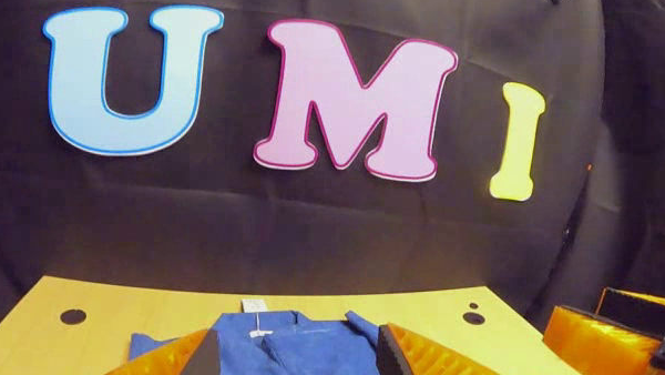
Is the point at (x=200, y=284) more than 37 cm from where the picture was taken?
Yes
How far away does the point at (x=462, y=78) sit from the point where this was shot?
I'd estimate 66.6 cm.
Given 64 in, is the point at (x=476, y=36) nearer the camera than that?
Yes
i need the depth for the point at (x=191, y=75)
I'd say 55.4 cm.
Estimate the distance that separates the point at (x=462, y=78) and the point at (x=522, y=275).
~63.5 cm
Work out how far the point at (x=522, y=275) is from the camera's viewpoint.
About 88.2 cm from the camera.
